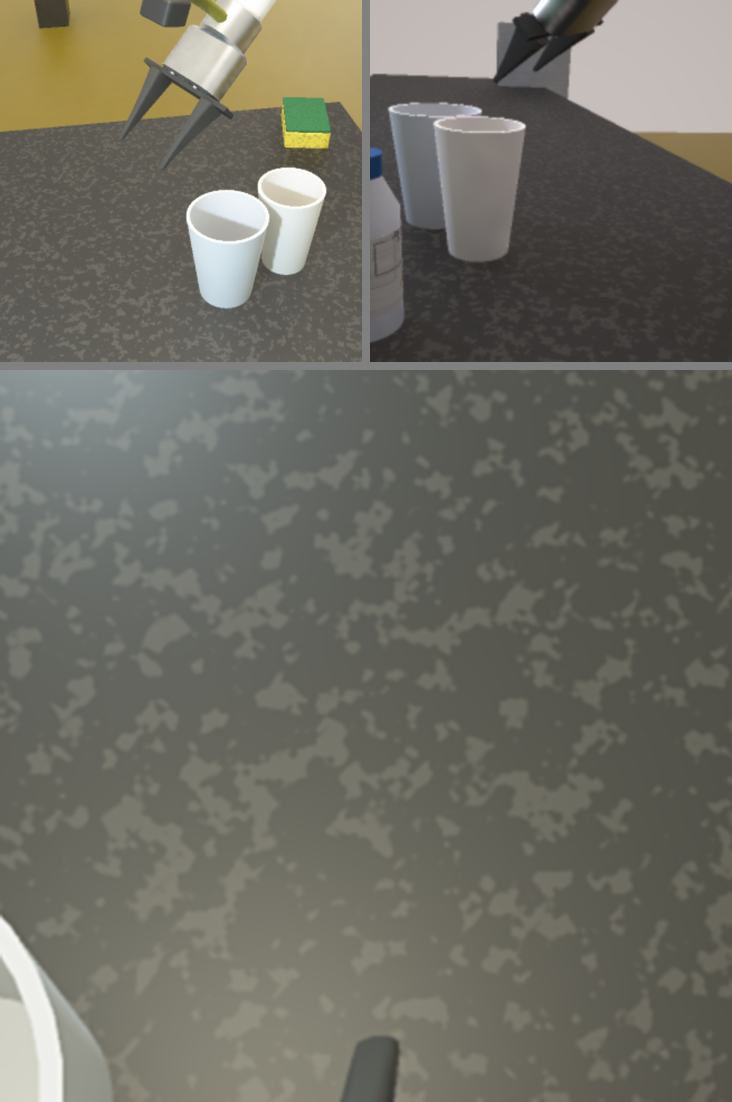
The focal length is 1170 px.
### Is the point at (275, 765) less than 12 centimetres away from where the picture was taken?
No.

### how far the point at (522, 400) from the point at (414, 938)
Use centimetres. Roughly is fine. Don't use digits.
Sixteen centimetres.

### Distance, the point at (275, 765) to the point at (53, 946), in centimetres? Roughly is fine. Don't use digits.
Seven centimetres.

